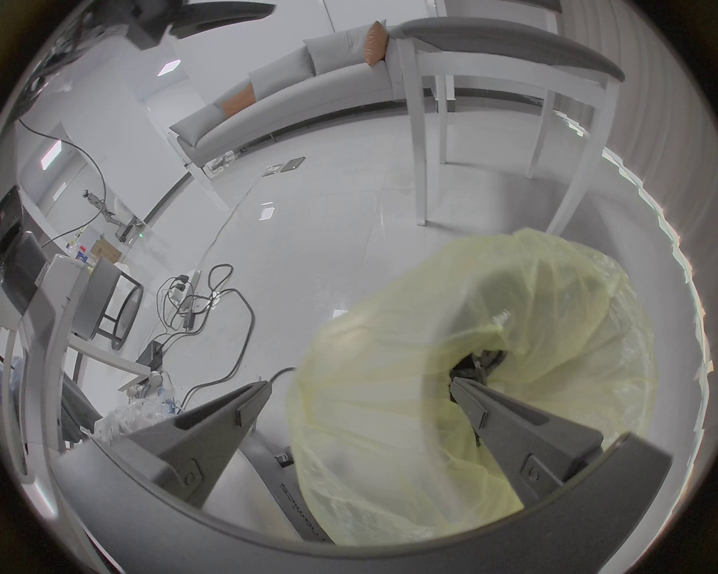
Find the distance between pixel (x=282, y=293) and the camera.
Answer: 19.9 inches.
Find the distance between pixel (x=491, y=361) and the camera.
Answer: 7.4 inches.
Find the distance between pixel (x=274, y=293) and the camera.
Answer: 20.2 inches.
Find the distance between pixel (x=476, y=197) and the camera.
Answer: 19.9 inches.
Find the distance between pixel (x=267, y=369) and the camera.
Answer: 15.9 inches.
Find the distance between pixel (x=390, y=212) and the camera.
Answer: 22.0 inches.
